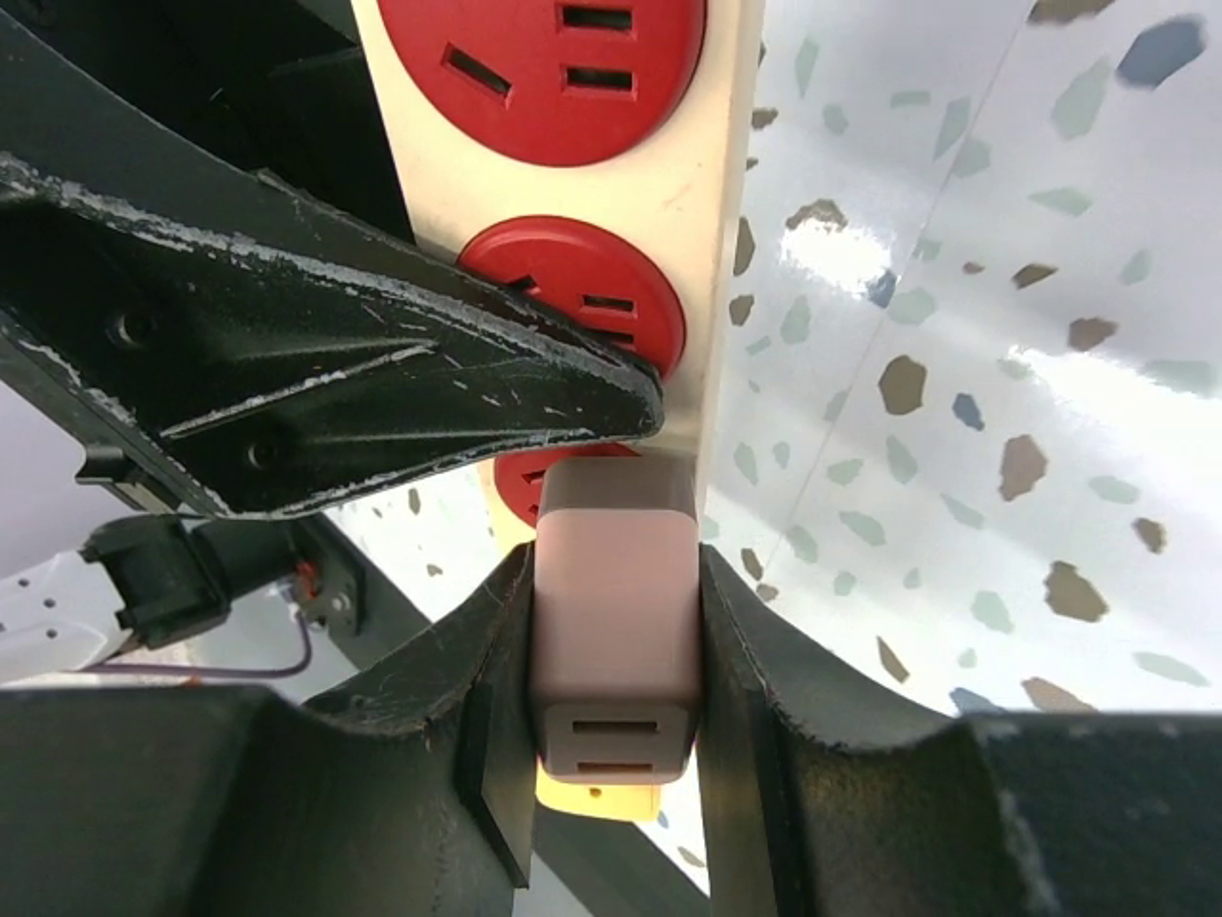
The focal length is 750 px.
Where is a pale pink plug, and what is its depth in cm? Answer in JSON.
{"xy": [613, 612], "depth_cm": 11.6}
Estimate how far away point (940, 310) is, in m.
0.213
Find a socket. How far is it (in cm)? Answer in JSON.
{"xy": [571, 289], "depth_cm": 10.6}
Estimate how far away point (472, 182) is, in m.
0.098
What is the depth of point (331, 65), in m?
0.120
